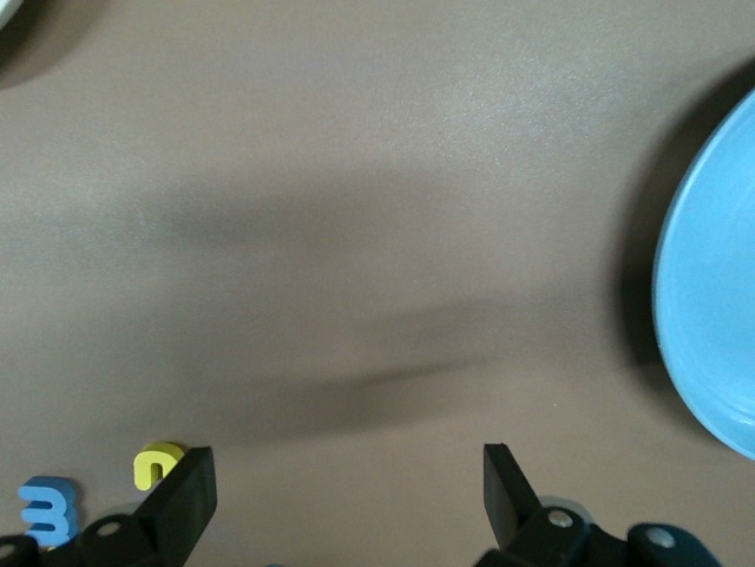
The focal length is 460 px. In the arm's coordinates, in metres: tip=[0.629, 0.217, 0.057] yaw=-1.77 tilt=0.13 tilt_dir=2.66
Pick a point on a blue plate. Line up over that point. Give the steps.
Blue plate: pixel (703, 278)
Spot straight below the gripper: (361, 378)
Gap right in the picture ~ 0.155 m
Gap up in the picture ~ 0.049 m
Picture right, in the arm's axes = (cos(yaw), sin(yaw)) = (cos(-1.77), sin(-1.77)) = (-0.198, -0.980)
Picture up, in the arm's axes = (-sin(yaw), cos(yaw)) = (0.980, -0.198)
Move = gap right * picture right + gap up * picture up = 0.155 * (-0.198, -0.980) + 0.049 * (0.980, -0.198) = (0.017, -0.162) m
Goal = tip + move = (0.629, 0.217) + (0.017, -0.162) = (0.646, 0.055) m
Distance to move = sqrt(0.017**2 + (-0.162)**2) = 0.163 m
Lined up to begin with (within 0.02 m)? 0.163 >= 0.02, so no
